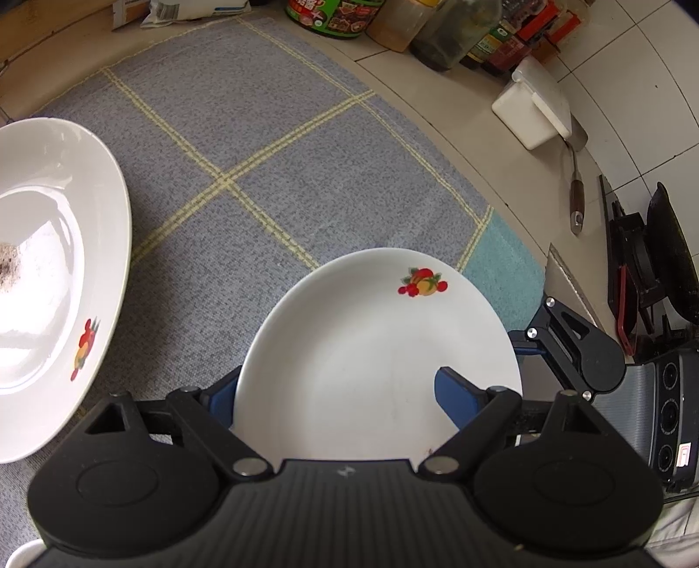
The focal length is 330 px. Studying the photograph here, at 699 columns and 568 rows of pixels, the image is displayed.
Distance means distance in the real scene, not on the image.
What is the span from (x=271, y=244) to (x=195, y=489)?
0.476 ft

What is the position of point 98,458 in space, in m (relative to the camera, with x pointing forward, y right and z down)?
(0.050, -0.056, 0.037)

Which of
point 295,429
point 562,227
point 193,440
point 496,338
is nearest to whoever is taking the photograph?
point 193,440

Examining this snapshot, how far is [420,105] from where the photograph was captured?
29.1 cm

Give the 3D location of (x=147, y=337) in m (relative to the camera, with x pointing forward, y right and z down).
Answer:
(0.136, -0.097, 0.022)

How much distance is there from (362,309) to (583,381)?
0.526ft

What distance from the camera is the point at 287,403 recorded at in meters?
0.142

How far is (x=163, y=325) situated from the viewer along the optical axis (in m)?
0.141

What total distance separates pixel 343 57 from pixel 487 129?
0.651 ft

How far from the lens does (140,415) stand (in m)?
0.075

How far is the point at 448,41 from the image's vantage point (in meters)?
0.296

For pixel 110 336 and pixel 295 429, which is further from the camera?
pixel 295 429

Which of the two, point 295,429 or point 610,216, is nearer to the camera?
point 295,429

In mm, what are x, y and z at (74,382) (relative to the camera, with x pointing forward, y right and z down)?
(95, -112, 37)

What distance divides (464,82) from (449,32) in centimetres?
9.4

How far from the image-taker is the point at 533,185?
35.5cm

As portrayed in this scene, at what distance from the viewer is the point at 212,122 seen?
18.3 cm

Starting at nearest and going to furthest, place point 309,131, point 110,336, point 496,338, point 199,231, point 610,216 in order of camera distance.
point 110,336
point 199,231
point 496,338
point 309,131
point 610,216

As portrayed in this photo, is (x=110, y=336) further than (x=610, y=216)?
No

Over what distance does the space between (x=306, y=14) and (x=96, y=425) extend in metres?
0.372

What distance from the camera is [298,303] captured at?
140 millimetres

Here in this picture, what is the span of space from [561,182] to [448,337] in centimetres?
41.6

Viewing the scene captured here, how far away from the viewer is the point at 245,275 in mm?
167
